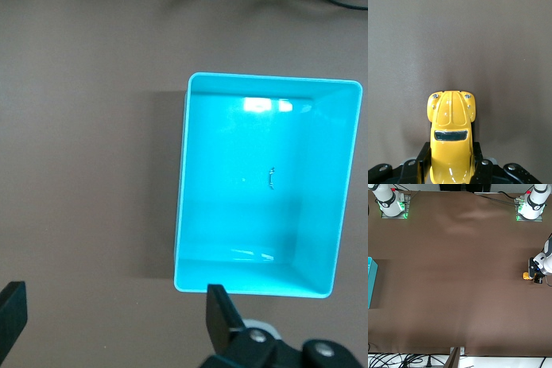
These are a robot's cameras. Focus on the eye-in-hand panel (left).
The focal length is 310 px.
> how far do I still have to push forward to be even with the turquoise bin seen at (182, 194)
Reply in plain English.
The approach depth from the fingertips to the turquoise bin seen at (182, 194) is about 282 mm.
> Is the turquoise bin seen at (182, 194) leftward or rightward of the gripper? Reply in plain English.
Aligning the TCP with the turquoise bin seen at (182, 194) requires a shift to the right.
